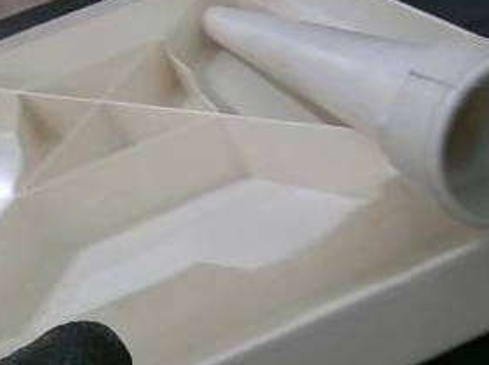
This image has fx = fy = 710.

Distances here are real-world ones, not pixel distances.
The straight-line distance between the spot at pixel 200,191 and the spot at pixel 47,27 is 308 millimeters.
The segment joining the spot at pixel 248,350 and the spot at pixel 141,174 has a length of 143 millimeters.
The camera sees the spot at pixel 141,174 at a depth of 316 millimeters.
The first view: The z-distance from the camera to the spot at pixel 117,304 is 205 millimeters.
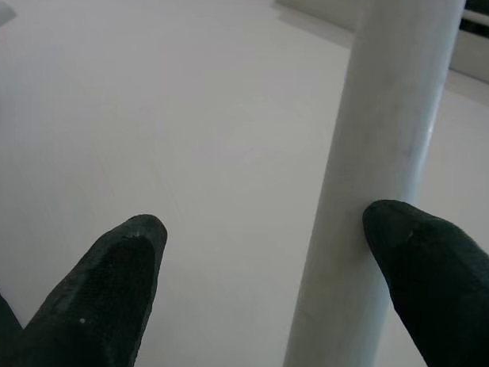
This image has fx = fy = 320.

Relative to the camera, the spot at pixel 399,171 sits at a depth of 94 millimeters.
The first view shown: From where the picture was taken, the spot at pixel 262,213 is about 293 millimeters away.
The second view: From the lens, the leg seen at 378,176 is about 97 millimeters away.
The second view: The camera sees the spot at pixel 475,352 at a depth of 61 millimeters.
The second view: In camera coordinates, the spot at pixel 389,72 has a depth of 95 millimeters.
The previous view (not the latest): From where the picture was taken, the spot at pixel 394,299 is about 193 millimeters away.
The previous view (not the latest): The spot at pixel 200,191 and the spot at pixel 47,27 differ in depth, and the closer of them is the spot at pixel 200,191.
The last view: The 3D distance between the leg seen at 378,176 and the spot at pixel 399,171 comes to 6 millimeters.
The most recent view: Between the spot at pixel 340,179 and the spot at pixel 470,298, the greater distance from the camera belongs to the spot at pixel 340,179.
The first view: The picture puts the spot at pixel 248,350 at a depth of 188 millimeters.
